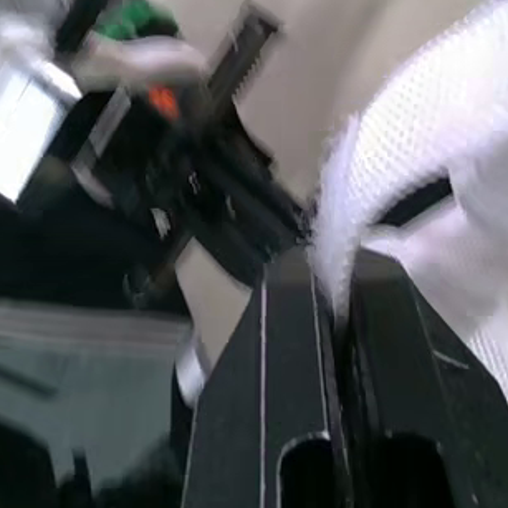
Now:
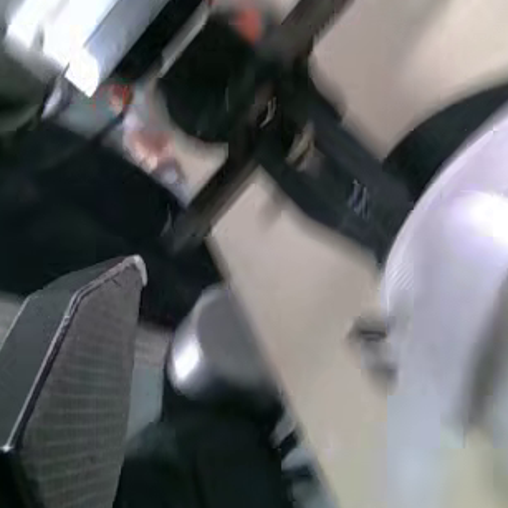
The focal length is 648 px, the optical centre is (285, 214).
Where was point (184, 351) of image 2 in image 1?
[185, 364]
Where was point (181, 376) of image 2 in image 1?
[185, 394]
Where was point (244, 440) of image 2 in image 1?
hidden
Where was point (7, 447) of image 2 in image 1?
on the gripper
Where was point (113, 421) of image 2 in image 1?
on the gripper
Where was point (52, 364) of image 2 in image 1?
on the gripper
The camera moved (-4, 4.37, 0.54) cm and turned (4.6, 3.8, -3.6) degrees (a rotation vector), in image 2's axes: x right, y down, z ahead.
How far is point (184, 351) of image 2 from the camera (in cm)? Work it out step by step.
In image 1: (185, 364)
Lens distortion: small
With the camera's turn undone = (185, 364) rotated by (-4.6, -3.8, 3.6) degrees = (126, 414)
Parallax in y = 414 - 351 = 63 px
Pixels from centre = 414 - 214 = 200 px
Depth = (focal length * move down - pixels from centre * move ahead) / parallax = (648 * 4.37 - 200 * 0.54) / 63 = (2831.76 - 108) / 63 = 2723.76 / 63 = 43.2 cm
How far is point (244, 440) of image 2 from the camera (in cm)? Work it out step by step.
In image 1: hidden, so can't triangulate
Estimated depth ~ 40.1 cm
